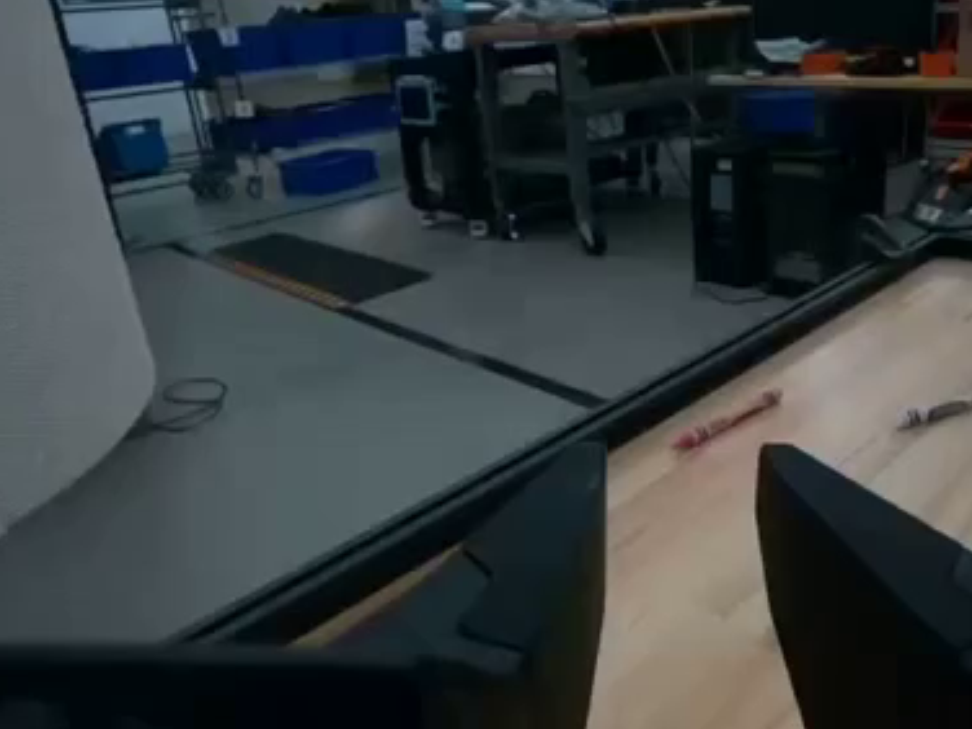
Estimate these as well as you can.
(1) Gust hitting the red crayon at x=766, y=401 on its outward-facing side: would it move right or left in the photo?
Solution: Left
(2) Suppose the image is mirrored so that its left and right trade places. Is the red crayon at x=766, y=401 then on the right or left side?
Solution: Left
